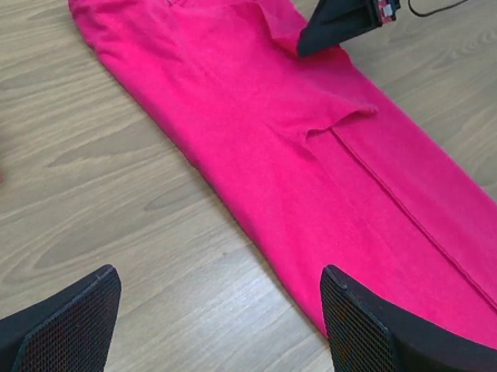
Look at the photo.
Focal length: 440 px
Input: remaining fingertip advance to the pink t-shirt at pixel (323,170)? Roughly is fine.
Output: 23 cm
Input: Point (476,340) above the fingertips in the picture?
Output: no
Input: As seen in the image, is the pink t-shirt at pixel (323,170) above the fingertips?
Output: yes
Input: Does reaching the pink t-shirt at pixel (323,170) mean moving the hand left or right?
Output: right
